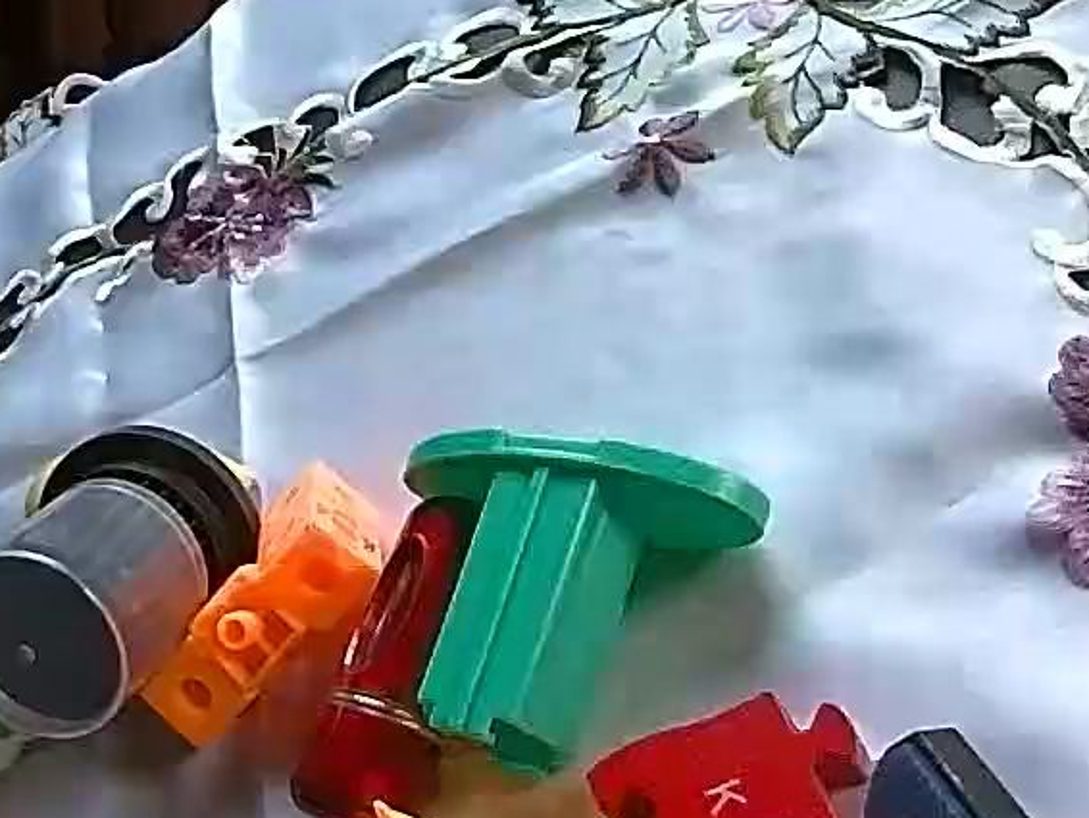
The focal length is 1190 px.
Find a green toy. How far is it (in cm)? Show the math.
Location: (566, 512)
Opposite edges: (562, 765), (592, 442)
Apparent size = sqrt((592 - 562)**2 + (765 - 442)**2) = 324 px
True size ~ 5.9 cm
Depth = focal length * true size / apparent size = 1190 * 5.9 / 324 = 21.7 cm
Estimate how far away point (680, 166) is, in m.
0.292
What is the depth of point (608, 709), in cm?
22.1
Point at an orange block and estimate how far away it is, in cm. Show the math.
Location: (308, 582)
Opposite edges: (190, 742), (359, 493)
Apparent size = sqrt((359 - 190)**2 + (742 - 493)**2) = 301 px
True size ~ 6.7 cm
Depth = focal length * true size / apparent size = 1190 * 6.7 / 301 = 26.5 cm
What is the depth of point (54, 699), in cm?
23.1
